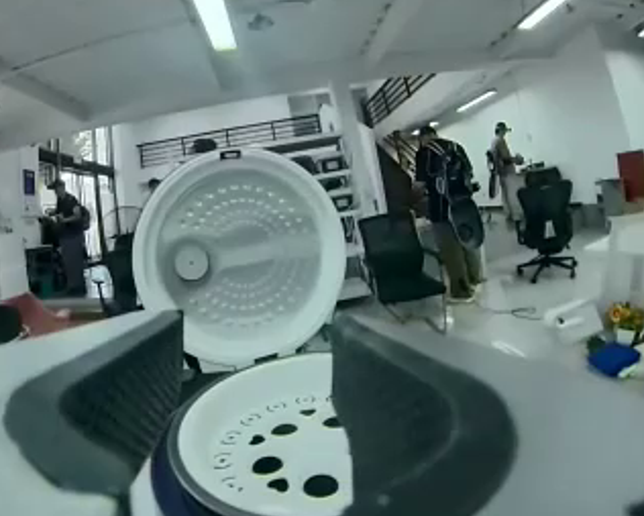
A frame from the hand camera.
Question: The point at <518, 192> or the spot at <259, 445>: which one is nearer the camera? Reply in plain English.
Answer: The spot at <259, 445> is the nearer one.

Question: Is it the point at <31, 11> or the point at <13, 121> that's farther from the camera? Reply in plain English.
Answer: Probably the point at <13, 121>.

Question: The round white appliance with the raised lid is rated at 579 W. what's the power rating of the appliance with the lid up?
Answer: The appliance is rated at 579 W.

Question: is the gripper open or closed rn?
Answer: Open, jaws apart

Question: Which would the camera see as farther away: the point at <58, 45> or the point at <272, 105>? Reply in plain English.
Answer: My answer is the point at <272, 105>.

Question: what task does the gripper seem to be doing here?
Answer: It seems to be working with the round lidded appliance, maybe opening or closing its lid.

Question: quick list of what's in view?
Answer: A round white appliance with its lid up, gripper jaws, office chairs, several people, shelves, a staircase, a small plant with orange and yellow flowers, and a blue item.

